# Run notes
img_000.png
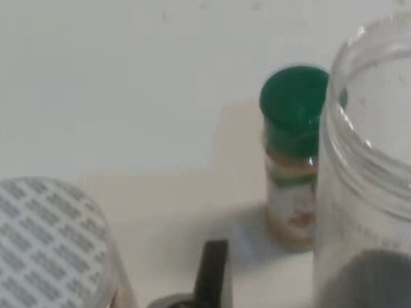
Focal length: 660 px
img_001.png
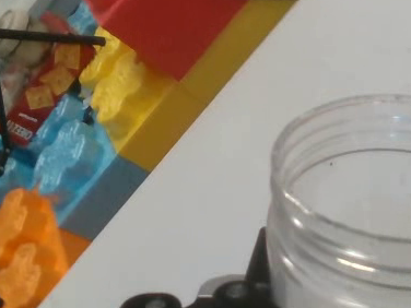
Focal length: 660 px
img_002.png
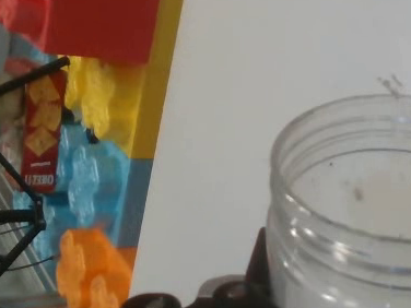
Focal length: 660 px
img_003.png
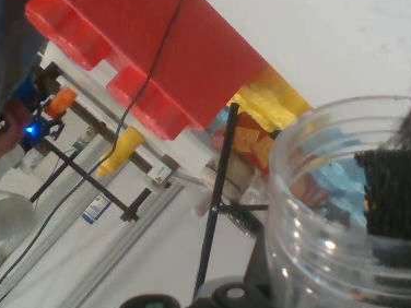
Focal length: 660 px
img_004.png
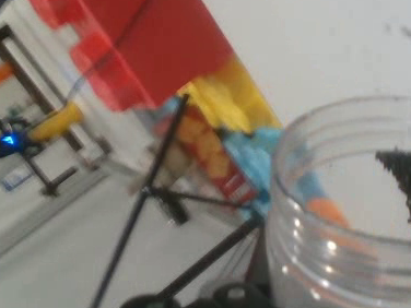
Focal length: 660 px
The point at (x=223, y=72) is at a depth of ninety-nine centimetres.
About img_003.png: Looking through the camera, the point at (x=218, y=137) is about one hundred seventeen centimetres away.
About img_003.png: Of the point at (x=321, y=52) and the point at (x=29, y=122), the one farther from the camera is the point at (x=29, y=122).
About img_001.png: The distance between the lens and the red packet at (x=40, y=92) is one hundred eleven centimetres.
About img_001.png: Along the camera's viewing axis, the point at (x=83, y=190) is one hundred one centimetres out.
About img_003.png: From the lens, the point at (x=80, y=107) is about two hundred sixteen centimetres away.
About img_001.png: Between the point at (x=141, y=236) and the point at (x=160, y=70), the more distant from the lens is the point at (x=160, y=70).
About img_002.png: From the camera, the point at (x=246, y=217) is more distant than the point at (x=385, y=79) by thirteen centimetres.
